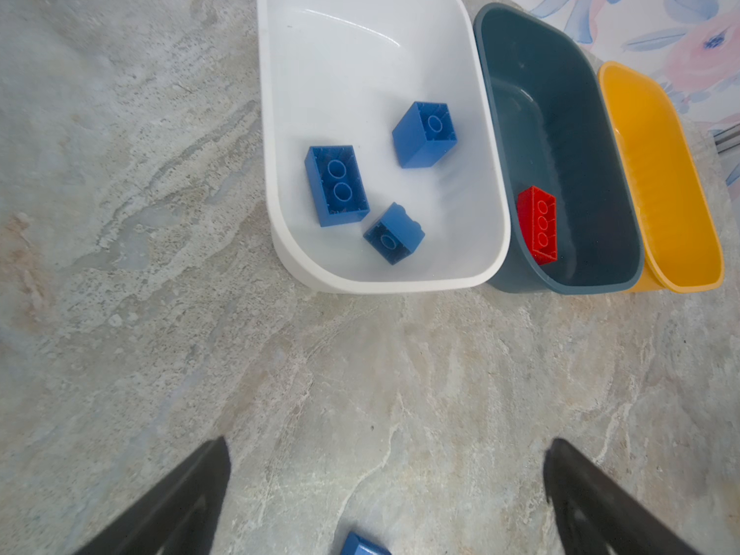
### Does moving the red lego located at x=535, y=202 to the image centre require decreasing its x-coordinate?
yes

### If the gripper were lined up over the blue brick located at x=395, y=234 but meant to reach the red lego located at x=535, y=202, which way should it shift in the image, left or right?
right

